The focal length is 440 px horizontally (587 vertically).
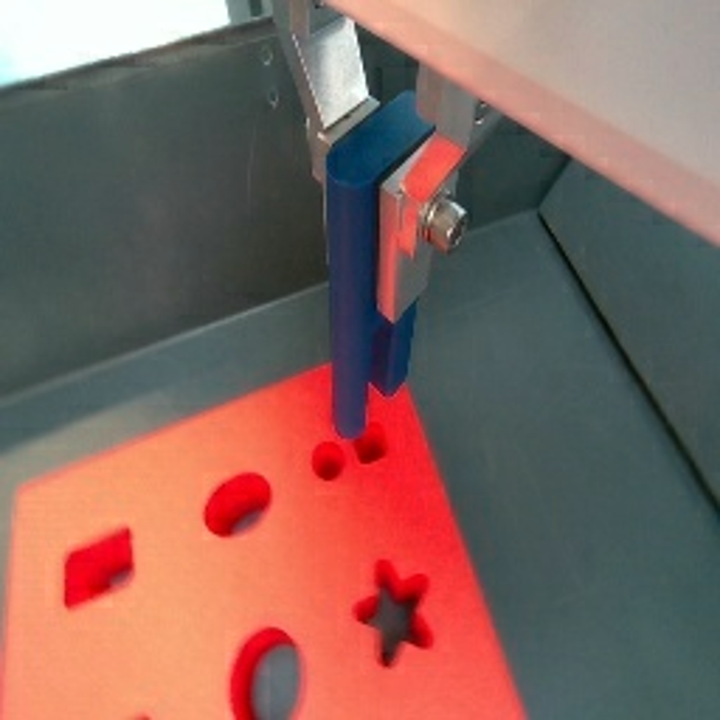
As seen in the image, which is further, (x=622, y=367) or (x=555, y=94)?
(x=622, y=367)

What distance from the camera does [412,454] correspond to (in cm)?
25.0

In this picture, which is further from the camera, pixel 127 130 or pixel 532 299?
pixel 532 299

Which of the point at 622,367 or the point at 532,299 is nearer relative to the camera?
the point at 622,367

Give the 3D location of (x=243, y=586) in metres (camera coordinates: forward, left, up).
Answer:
(0.222, 0.055, -0.086)

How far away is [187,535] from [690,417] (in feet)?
1.054

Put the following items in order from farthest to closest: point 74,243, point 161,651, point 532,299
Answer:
point 532,299 > point 74,243 > point 161,651

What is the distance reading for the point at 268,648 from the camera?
0.244 meters

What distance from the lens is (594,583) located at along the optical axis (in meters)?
0.264

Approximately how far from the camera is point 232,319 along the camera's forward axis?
0.354 m

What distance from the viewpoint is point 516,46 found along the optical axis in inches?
2.61

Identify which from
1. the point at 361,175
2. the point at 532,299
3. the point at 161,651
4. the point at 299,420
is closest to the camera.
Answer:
the point at 361,175

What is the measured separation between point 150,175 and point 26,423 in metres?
0.169

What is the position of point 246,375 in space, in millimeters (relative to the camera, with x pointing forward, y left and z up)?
(332, 80, -9)

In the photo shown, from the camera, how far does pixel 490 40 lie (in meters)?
0.068

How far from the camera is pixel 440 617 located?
21.3 cm

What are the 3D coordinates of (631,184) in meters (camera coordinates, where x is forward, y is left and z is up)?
(0.064, -0.041, 0.019)

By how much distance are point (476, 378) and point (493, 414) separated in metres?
0.025

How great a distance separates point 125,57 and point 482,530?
0.307 meters

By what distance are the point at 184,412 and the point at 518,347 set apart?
0.254 meters

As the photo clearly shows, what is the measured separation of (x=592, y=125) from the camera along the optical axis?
64 mm

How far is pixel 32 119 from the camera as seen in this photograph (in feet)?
0.816

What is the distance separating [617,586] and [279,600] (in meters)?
0.202
